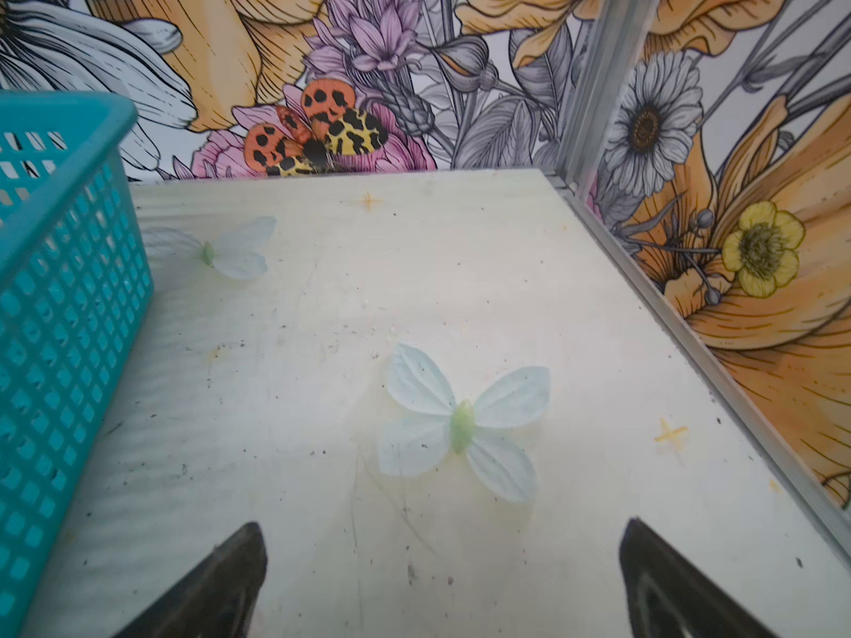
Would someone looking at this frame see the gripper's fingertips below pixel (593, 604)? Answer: no
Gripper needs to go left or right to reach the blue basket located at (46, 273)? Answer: left
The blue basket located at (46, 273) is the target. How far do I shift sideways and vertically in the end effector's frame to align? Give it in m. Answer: 0.162 left, 0.043 up
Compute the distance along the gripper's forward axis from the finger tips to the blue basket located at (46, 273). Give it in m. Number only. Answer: 0.084
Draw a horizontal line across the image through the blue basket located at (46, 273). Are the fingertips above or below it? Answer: below
